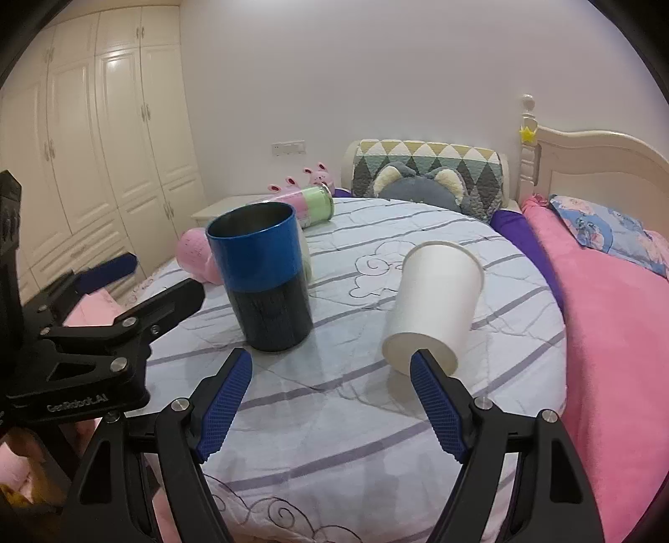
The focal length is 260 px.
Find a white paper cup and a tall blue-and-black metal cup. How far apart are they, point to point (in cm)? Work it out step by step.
White paper cup: at (442, 276), depth: about 16.6 cm
Tall blue-and-black metal cup: at (254, 242), depth: about 15.2 cm
Offset across the image: about 12.5 cm
Depth offset = 16.6 - 15.2 = 1.4 cm
Distance = sqrt(offset across the image^2 + depth offset^2) = sqrt(12.5^2 + 1.4^2) = 12.6 cm
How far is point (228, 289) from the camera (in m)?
0.178
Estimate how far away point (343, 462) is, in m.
0.126
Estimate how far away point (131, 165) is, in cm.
127.8
